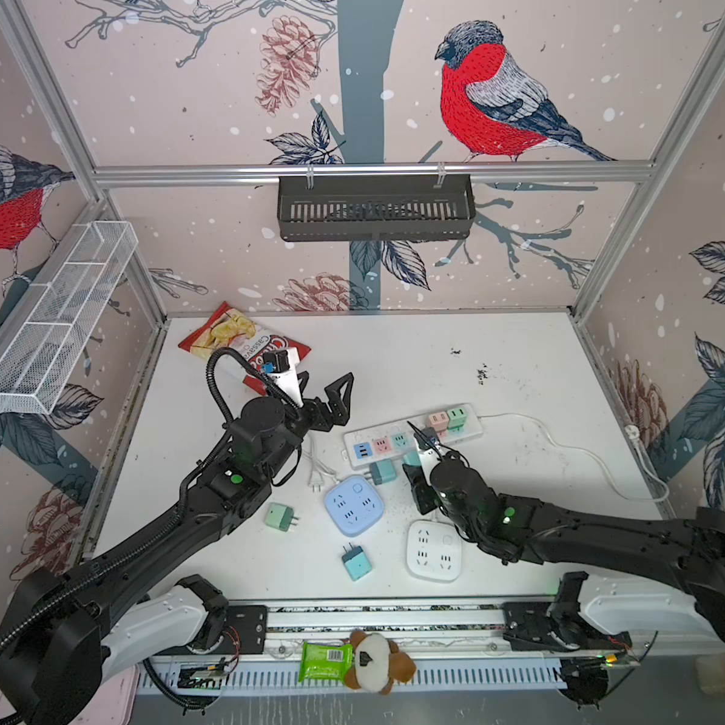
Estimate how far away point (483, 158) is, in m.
0.947
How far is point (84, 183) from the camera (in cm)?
93.6
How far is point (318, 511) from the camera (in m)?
0.884
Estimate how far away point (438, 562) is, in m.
0.792
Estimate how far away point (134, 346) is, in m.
1.190
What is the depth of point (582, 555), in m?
0.536
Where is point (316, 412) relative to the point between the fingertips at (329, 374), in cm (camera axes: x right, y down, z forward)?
-1.5, 5.2, -9.4
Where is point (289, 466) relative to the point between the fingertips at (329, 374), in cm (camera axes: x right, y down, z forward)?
-5.6, 13.1, -10.5
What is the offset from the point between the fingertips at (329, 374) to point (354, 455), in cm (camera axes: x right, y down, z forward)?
4.7, 17.9, 16.6
